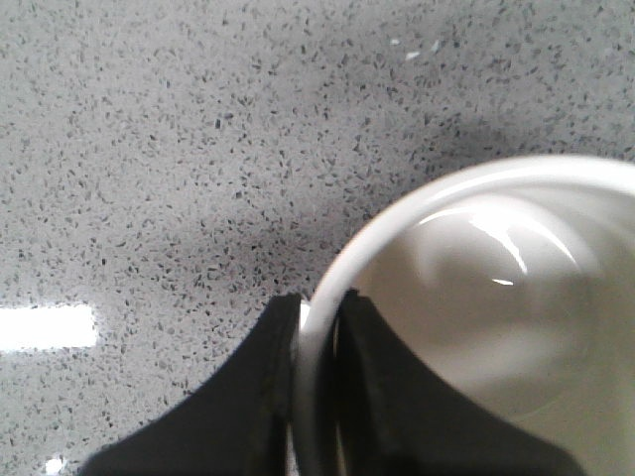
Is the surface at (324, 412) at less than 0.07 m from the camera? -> Nope.
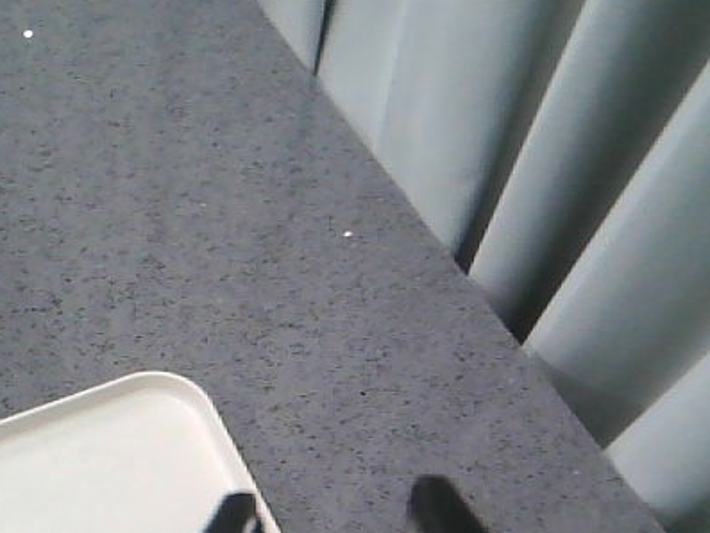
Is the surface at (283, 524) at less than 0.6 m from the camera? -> Yep.
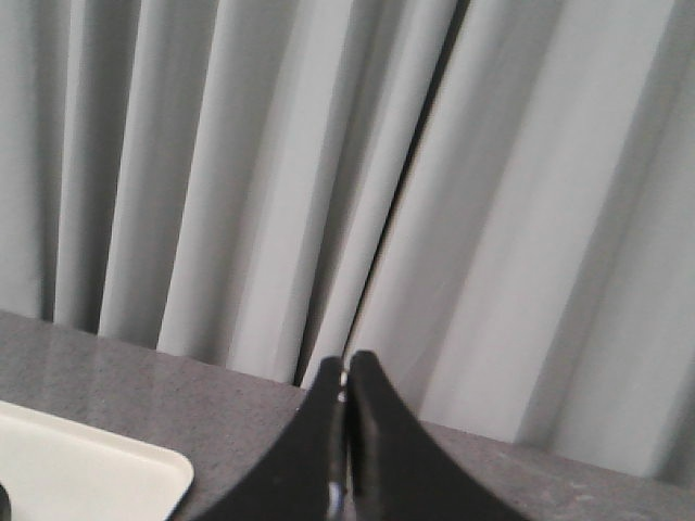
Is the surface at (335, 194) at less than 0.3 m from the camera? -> Nope.
